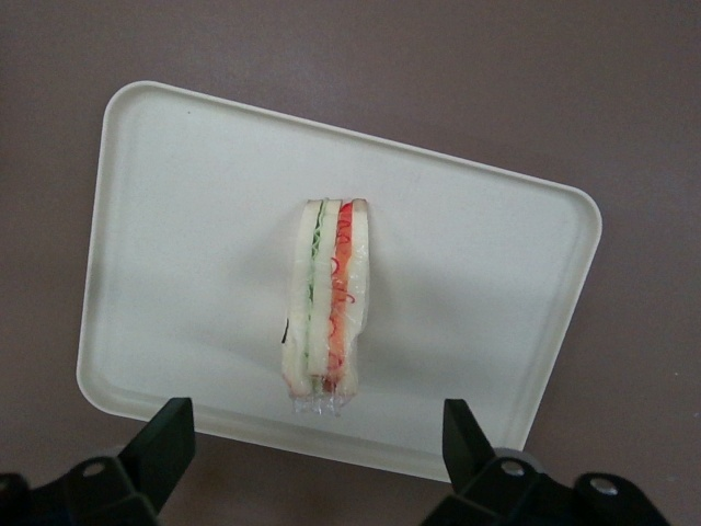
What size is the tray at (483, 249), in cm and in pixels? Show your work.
Physical span ≈ 38.2 cm
Opposite edges: (91, 237), (557, 353)
Apparent span = √((557 − 91)² + (353 − 237)²) = 480 px
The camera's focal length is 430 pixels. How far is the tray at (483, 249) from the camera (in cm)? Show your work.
Distance from the camera = focal length × physical span ÷ apparent span = 430 × 38.2 ÷ 480 = 34.2 cm
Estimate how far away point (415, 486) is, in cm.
37.7
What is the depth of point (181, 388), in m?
0.35
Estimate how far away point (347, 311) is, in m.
0.26
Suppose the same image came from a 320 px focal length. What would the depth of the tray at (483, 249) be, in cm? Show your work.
Distance from the camera = focal length × physical span ÷ apparent span = 320 × 38.2 ÷ 480 = 25.5 cm
